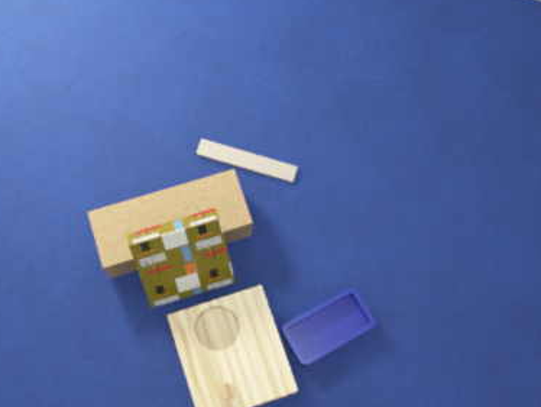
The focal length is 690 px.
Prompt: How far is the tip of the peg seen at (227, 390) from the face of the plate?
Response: 1.0 centimetres.

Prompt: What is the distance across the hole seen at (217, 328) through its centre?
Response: 4.0 centimetres.

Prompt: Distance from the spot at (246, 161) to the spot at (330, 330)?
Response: 18.2 centimetres.

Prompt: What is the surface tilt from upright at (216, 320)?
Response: 90°.

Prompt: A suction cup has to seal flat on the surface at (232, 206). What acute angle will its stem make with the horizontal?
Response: 90°.

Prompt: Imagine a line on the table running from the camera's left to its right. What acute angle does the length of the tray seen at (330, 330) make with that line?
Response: 30°.

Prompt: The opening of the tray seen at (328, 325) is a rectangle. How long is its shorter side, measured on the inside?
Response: 3.2 centimetres.

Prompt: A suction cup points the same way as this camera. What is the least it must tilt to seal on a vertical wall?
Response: 70°.

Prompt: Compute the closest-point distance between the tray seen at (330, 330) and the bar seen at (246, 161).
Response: 11.7 centimetres.

